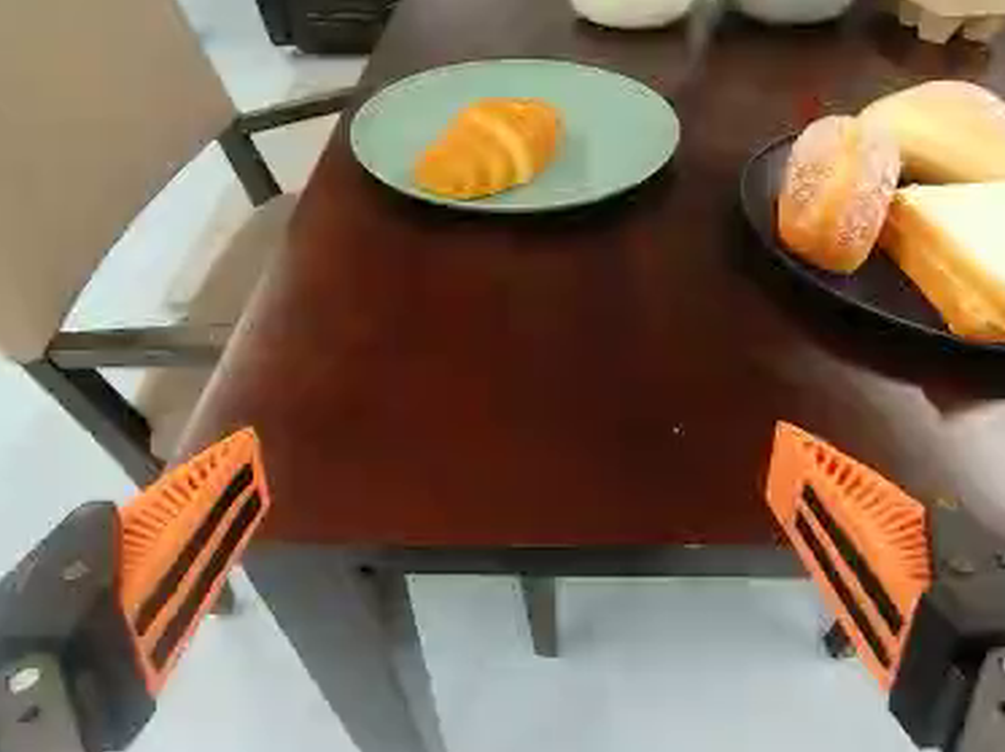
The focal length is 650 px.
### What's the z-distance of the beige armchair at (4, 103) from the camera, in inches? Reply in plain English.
Seen from the camera, the beige armchair at (4, 103) lies at a depth of 20.4 inches.

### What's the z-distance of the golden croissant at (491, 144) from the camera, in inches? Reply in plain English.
Seen from the camera, the golden croissant at (491, 144) lies at a depth of 17.5 inches.

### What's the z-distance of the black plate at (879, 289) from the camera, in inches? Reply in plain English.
Seen from the camera, the black plate at (879, 289) lies at a depth of 14.8 inches.

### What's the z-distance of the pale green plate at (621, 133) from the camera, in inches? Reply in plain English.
Seen from the camera, the pale green plate at (621, 133) lies at a depth of 20.1 inches.

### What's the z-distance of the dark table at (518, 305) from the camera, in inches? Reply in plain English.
Seen from the camera, the dark table at (518, 305) lies at a depth of 14.8 inches.

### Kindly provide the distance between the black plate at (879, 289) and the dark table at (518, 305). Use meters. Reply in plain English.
The direct distance between the black plate at (879, 289) and the dark table at (518, 305) works out to 0.210 meters.

